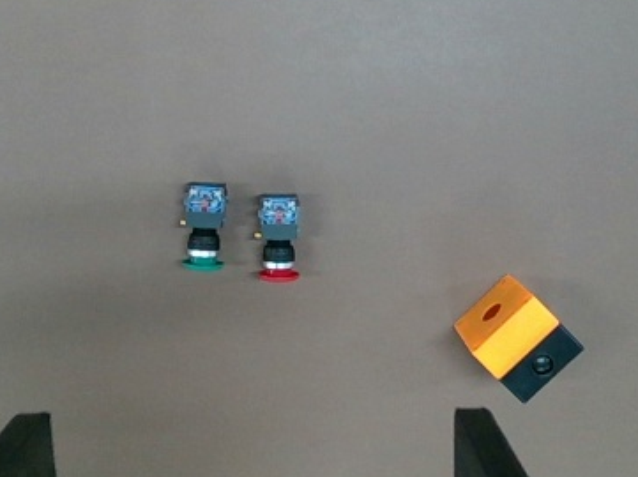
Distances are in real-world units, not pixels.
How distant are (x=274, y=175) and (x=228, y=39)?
0.13 m

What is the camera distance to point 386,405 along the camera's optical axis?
26.75 inches

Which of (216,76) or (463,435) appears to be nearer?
(463,435)

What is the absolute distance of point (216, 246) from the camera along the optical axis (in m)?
0.62

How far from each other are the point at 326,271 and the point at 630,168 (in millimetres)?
298

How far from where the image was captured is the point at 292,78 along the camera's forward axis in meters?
0.61

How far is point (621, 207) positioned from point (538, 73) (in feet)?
0.49

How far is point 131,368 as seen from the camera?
665mm

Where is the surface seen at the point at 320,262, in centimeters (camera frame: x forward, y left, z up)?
(64.9, -0.1, -2.1)

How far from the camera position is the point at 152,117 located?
0.62 meters

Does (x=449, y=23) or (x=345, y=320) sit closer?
(x=449, y=23)

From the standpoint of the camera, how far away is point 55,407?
671 millimetres

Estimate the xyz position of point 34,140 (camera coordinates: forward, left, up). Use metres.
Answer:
(0.618, 0.263, 0.091)

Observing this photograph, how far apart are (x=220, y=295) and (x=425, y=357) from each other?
0.20m

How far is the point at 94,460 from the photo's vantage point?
683 millimetres

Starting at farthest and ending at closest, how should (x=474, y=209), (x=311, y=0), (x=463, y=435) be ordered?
1. (x=474, y=209)
2. (x=311, y=0)
3. (x=463, y=435)

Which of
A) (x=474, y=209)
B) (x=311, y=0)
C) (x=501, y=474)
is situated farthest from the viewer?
(x=474, y=209)

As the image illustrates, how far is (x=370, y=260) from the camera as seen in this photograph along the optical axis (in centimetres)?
65.0

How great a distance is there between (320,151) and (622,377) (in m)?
0.36

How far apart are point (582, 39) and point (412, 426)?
0.40 m

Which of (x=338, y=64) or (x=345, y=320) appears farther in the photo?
(x=345, y=320)

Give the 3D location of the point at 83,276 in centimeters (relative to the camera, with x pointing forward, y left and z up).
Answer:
(64.5, 22.2, -3.5)

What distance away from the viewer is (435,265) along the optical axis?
25.68 inches
